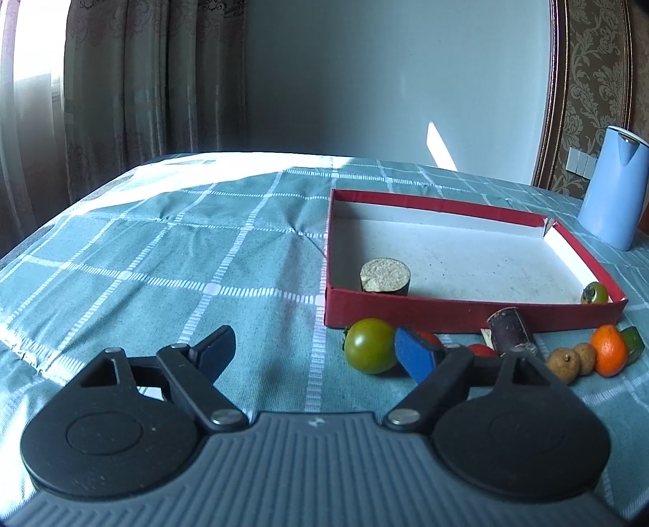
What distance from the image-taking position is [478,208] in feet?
1.10

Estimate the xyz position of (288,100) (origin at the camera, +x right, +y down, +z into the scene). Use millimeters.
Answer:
(-110, -637, 1109)

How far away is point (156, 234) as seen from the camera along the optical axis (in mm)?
293

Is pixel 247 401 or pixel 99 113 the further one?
pixel 99 113

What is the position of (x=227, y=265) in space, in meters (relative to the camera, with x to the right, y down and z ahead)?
(-0.076, 0.007, 0.256)

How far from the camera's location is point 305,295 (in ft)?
0.75

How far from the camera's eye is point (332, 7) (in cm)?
86.5

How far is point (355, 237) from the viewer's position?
1.005 ft

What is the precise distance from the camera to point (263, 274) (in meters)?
0.25

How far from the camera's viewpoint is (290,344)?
0.607 feet

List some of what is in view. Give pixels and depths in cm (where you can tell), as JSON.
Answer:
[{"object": "larger green tomato", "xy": [371, 344], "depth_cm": 15.5}, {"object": "blue kettle", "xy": [612, 190]}, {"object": "small green tomato", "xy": [595, 293]}, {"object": "shallow red box", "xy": [466, 312], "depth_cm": 18.0}, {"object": "cloth", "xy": [182, 263], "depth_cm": 25.4}]

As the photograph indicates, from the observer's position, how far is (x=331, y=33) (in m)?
0.92

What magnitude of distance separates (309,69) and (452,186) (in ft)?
2.76

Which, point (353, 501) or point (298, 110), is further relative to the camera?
point (298, 110)

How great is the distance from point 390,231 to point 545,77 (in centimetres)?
100.6

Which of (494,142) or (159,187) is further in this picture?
(494,142)

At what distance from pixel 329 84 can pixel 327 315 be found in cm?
109.5

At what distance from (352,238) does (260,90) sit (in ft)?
3.58
